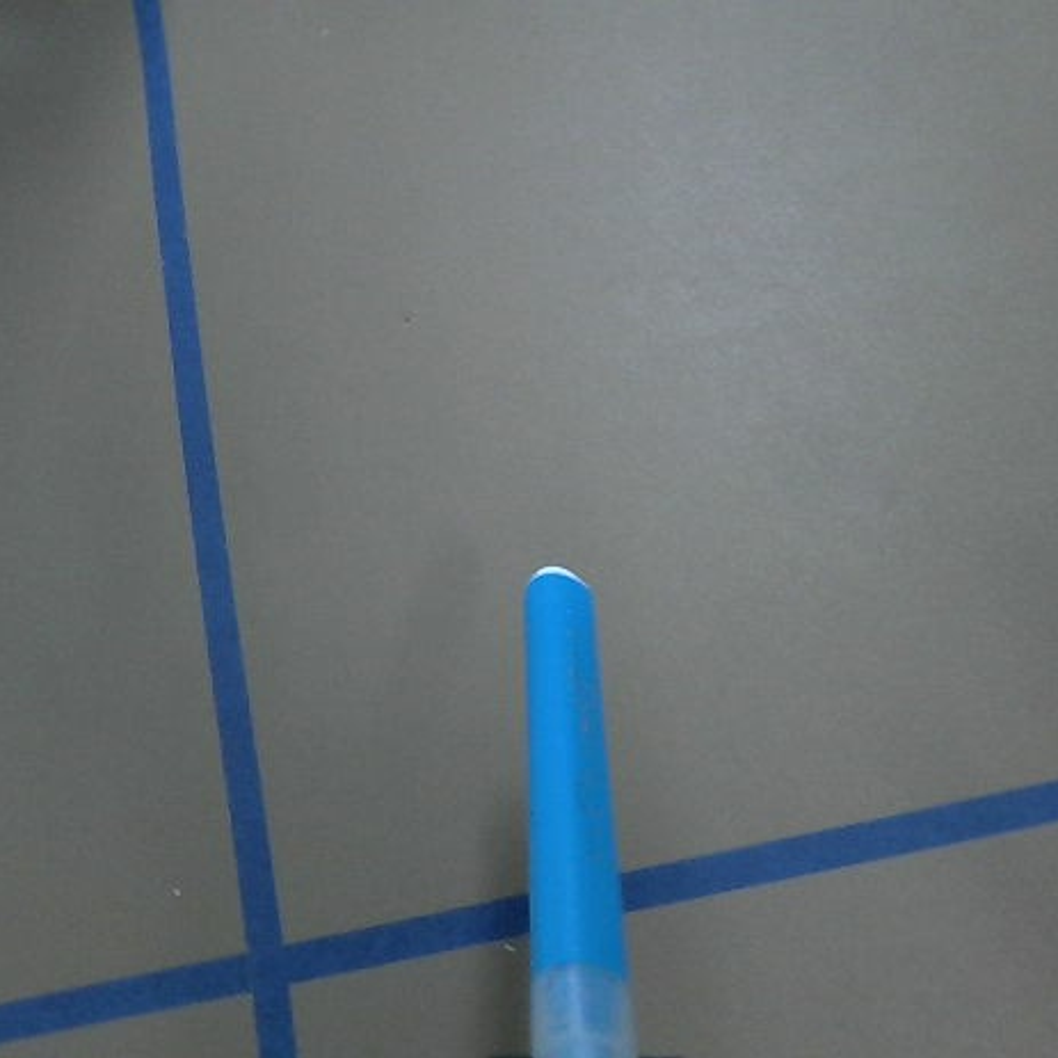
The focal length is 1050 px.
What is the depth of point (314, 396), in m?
0.34
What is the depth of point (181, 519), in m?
0.33
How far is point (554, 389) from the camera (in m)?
0.33
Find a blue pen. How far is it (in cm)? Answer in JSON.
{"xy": [581, 1034], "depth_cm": 15.4}
